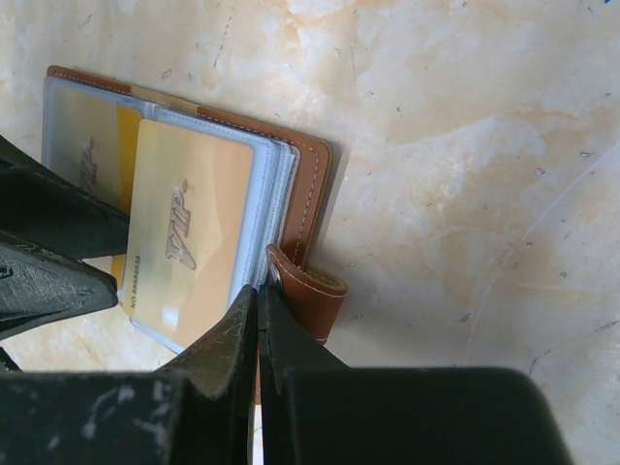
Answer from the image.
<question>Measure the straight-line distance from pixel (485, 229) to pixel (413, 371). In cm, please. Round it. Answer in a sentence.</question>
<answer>In the real scene, pixel (485, 229) and pixel (413, 371) are separated by 9 cm, point to point.</answer>
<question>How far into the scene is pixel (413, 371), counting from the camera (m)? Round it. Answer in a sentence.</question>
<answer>Pixel (413, 371) appears at a camera distance of 0.03 m.</answer>
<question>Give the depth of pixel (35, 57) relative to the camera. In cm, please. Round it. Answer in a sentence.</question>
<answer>Seen from the camera, pixel (35, 57) lies at a depth of 21 cm.</answer>
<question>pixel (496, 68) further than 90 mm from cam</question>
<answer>Yes.</answer>
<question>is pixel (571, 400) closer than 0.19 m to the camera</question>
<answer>Yes.</answer>
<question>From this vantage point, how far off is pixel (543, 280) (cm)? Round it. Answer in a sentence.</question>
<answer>Pixel (543, 280) lies at roughly 11 cm from the camera.</answer>
